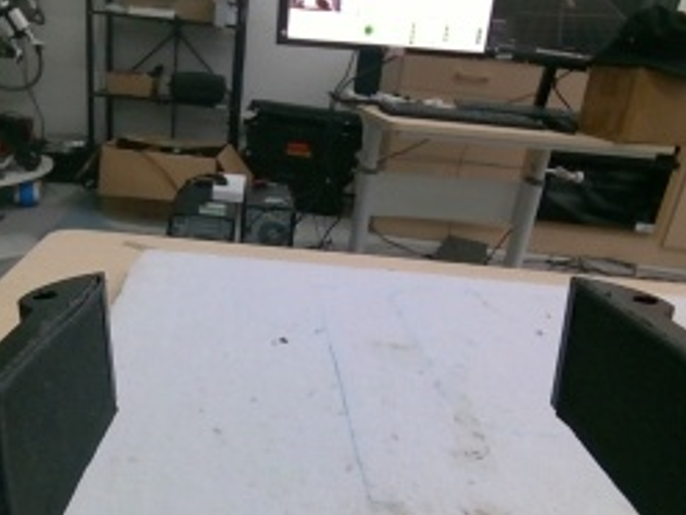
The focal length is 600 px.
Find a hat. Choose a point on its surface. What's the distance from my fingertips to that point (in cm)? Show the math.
Where the fingertips would meet: pixel (328, 322), depth ≈ 11.4 cm
Hat: pixel (654, 42), depth ≈ 144.8 cm
Forward = object depth − fingertip depth = 144.8 − 11.4 = 133.4 cm
Right of the fingertips ≈ 90.7 cm
Down from the fingertips ≈ -59.0 cm
Distance = √(forward² + right² + down²) = √(133.4² + 90.7² + (-59.0)²) = 171.8 cm
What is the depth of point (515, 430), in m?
0.291
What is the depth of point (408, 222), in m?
2.646
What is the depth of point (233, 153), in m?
2.680
